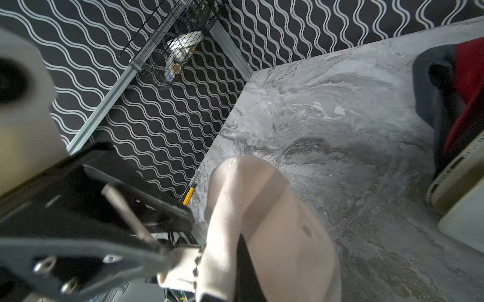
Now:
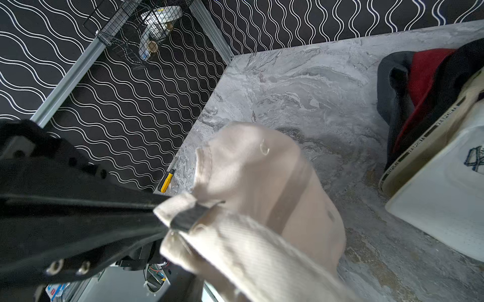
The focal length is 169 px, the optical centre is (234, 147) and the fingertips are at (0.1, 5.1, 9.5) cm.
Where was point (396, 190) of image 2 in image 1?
[451, 206]
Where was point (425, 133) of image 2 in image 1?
[482, 133]
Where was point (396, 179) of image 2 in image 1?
[450, 191]
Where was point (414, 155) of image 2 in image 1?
[471, 161]
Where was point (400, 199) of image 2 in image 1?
[457, 218]
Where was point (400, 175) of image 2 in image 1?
[454, 187]
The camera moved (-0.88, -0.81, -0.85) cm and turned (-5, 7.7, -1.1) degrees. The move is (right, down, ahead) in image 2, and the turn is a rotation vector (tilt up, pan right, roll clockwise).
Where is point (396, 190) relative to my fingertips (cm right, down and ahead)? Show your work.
Match in image 1: (451, 206)
Lens distortion: small
Corrected for the turn = (451, 206) rotated by (5, -7.7, 1.1) degrees = (395, 186)
Disparity in y = 186 - 190 = -4 px, too small to triangulate
Estimated depth ~ 23.6 cm
Right of the camera ~ 22.7 cm
Down from the camera ~ 5.6 cm
Offset = (right, down, depth) - fingertips = (22.7, 5.6, 23.6) - (0.1, 5.1, 9.5) = (22.6, 0.5, 14.1) cm
Would the fingertips close on that exact spot? no
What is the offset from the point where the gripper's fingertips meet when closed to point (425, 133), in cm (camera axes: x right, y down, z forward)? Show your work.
Match in image 1: (482, 133)
Lens distortion: small
Corrected for the turn = (482, 133) rotated by (5, -7.7, 1.1) degrees = (424, 125)
Disparity in y = 125 - 133 = -8 px, too small to triangulate
Estimated depth ~ 20.1 cm
Right of the camera = (x - centre x) * depth / focal length = (425 - 234) * 20.1 / 169 = 22.7 cm
Down from the camera = (y - centre y) * depth / focal length = (133 - 147) * 20.1 / 169 = -1.7 cm
Offset = (right, down, depth) - fingertips = (22.7, -1.7, 20.1) - (0.1, 5.1, 9.5) = (22.6, -6.8, 10.6) cm
Would the fingertips close on that exact spot? no
